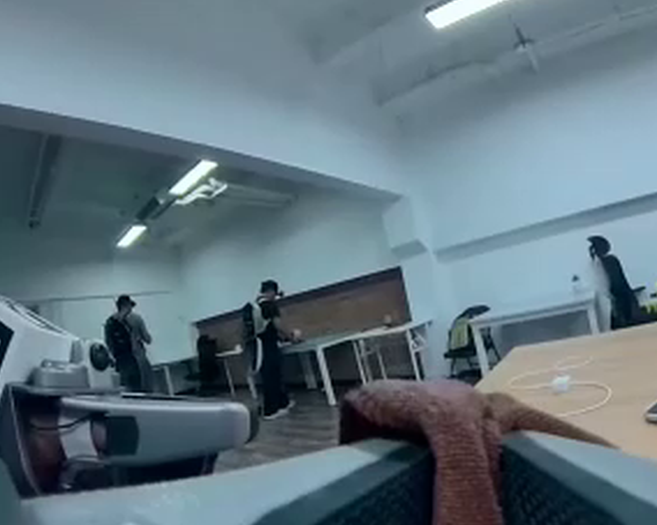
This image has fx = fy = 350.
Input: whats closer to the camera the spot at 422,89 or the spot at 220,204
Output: spot at 422,89
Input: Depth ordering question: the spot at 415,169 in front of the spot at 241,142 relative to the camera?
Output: Nope.
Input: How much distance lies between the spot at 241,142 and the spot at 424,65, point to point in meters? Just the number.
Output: 2.02
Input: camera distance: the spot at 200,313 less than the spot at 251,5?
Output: Nope.
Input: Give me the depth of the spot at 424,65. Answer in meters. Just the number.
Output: 3.18
